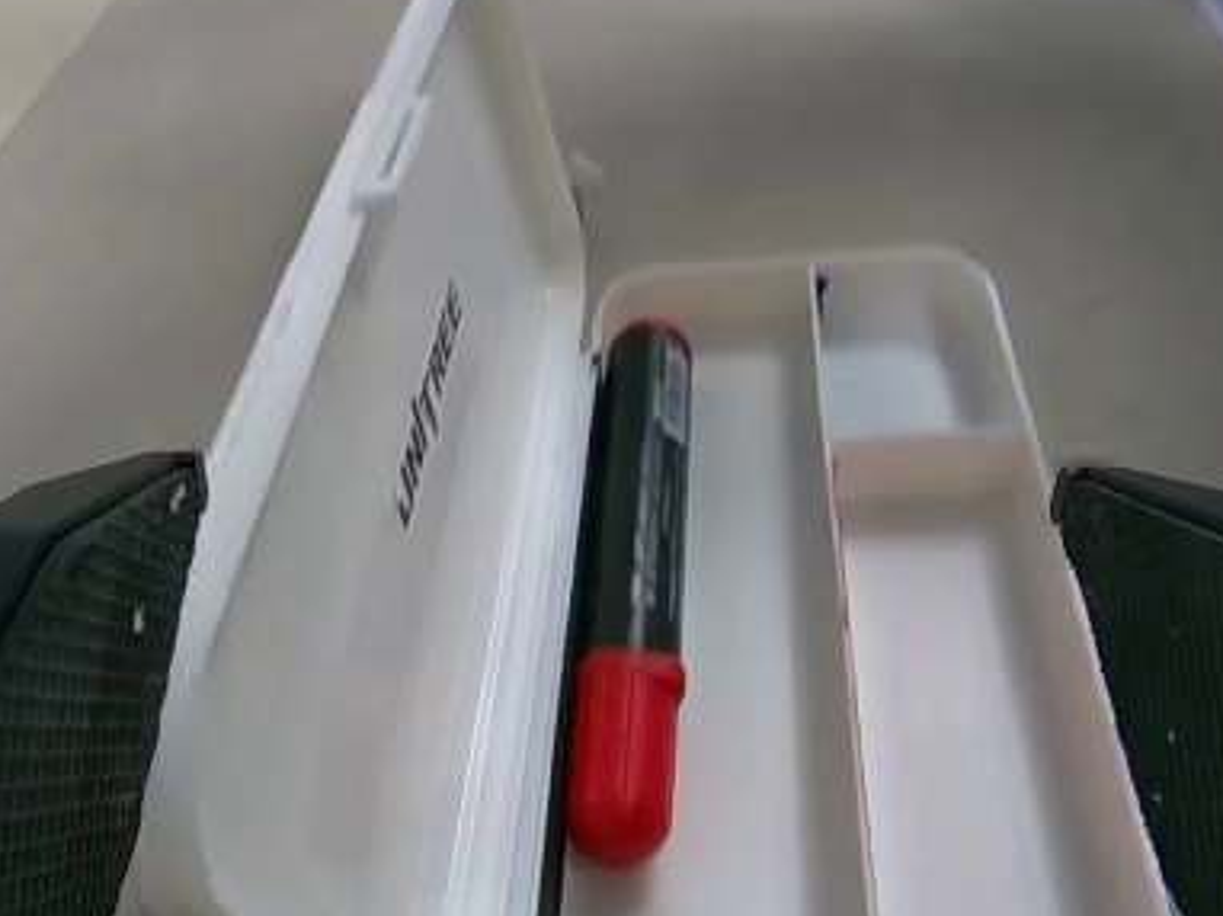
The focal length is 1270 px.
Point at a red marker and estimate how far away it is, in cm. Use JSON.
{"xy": [632, 674], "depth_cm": 19.6}
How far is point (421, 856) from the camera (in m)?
0.158
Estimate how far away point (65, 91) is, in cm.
44.5
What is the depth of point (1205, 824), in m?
0.080
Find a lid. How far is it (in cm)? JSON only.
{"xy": [369, 622], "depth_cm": 15.8}
